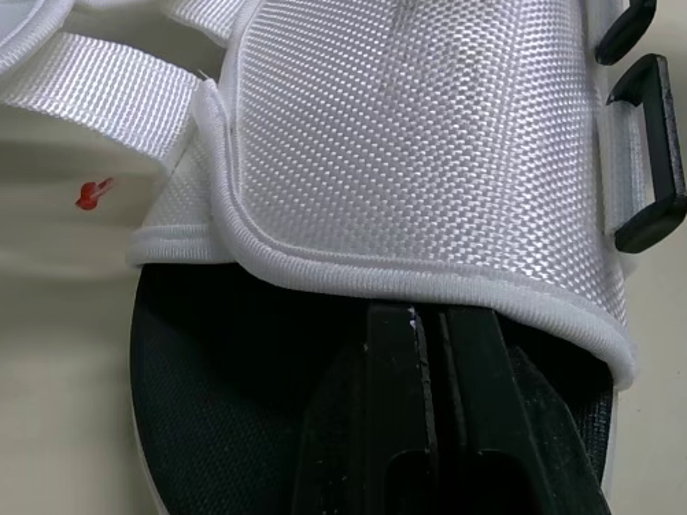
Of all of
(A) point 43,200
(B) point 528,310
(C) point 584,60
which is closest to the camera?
(B) point 528,310

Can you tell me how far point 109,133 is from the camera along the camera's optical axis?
11.0 cm

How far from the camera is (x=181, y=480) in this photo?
9.4 cm

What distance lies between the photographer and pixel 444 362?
0.220 feet

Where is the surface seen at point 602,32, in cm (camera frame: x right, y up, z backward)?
(5.2, 4.5, -10.3)

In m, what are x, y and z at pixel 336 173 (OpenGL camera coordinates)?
(-0.001, 0.014, -0.091)

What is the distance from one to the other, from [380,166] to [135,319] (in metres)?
0.060

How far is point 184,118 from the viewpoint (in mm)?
115

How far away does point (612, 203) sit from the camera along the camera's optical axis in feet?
0.288

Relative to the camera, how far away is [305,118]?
101mm

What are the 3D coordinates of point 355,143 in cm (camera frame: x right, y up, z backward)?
(0.2, 2.0, -9.3)

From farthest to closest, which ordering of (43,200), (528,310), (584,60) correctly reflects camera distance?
(43,200) > (584,60) > (528,310)

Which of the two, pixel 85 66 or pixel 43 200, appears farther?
pixel 43 200

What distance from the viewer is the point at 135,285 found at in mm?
136

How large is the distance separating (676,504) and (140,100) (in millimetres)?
129

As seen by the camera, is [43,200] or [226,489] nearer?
[226,489]

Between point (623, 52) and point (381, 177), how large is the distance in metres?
0.057

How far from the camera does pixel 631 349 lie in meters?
0.090

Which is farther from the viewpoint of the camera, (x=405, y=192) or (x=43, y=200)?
(x=43, y=200)

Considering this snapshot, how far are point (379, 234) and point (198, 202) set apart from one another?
0.139 feet

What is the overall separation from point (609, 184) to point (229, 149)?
7.0 centimetres

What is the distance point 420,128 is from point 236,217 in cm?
3.5

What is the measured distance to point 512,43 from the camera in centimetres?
9.7
